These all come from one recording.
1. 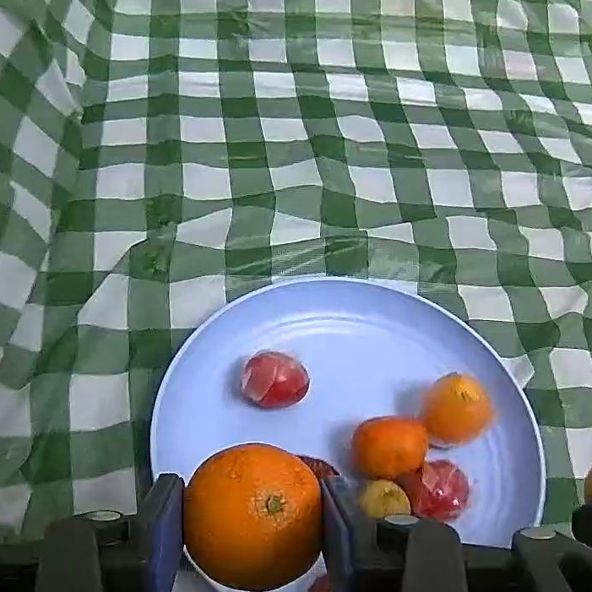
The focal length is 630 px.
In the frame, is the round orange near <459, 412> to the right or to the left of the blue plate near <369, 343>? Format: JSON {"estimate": "right"}
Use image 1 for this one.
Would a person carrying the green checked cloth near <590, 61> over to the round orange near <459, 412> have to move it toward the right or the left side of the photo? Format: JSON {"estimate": "left"}
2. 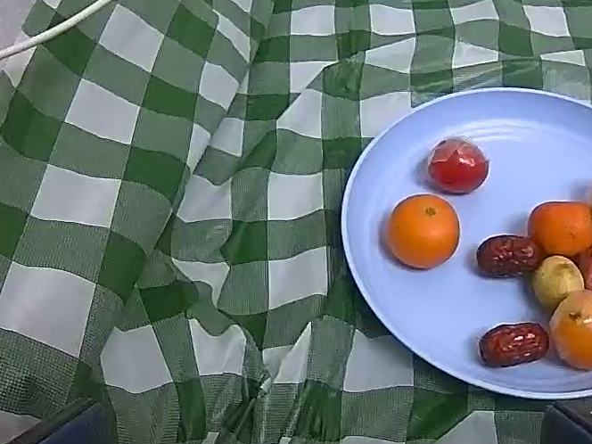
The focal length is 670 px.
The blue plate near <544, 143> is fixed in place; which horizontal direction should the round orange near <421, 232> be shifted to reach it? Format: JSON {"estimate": "right"}
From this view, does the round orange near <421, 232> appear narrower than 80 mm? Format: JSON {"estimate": true}
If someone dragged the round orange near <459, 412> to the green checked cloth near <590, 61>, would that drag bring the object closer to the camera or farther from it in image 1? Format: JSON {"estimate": "farther"}
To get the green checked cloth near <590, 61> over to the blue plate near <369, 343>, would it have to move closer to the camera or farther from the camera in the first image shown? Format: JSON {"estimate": "closer"}
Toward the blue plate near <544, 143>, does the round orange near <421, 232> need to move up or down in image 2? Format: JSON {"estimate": "up"}
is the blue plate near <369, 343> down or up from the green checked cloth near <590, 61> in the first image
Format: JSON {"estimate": "down"}
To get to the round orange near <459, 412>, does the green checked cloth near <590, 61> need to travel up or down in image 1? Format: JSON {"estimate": "down"}
